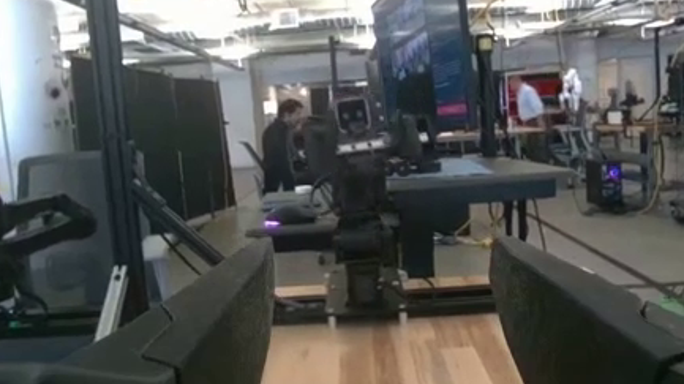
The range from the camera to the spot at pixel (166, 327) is 0.067 m.
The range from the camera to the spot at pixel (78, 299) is 1.970 m.
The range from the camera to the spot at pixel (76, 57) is 3.540 m.
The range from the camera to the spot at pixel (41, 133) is 3.605 m.
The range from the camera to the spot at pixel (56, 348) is 0.784 m.
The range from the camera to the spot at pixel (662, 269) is 3.442 m.
